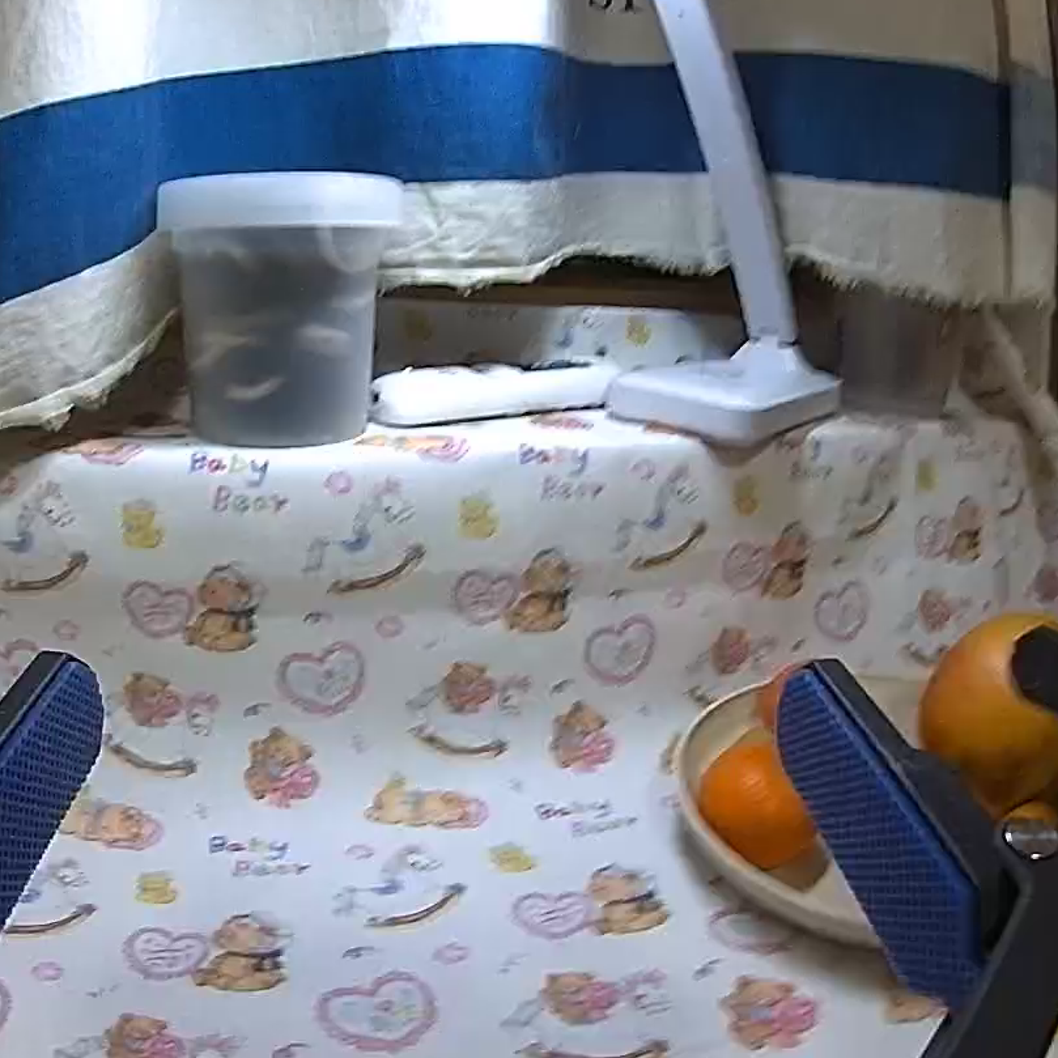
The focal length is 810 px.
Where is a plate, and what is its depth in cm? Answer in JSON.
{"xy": [770, 888], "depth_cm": 20.9}
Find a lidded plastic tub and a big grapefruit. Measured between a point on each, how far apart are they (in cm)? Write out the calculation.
Lidded plastic tub: at (284, 307), depth ≈ 30.5 cm
Big grapefruit: at (981, 719), depth ≈ 23.4 cm
Gap in the image plane ≈ 30.4 cm
Depth gap = 30.5 - 23.4 = 7.1 cm
Distance = √(gap in the image plane² + depth gap²) = √(30.4² + 7.1²) = 31.2 cm
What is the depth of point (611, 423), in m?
0.38
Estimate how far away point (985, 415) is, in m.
0.43
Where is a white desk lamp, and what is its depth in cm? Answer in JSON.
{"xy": [726, 392], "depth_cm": 34.8}
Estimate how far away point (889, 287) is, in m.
0.35
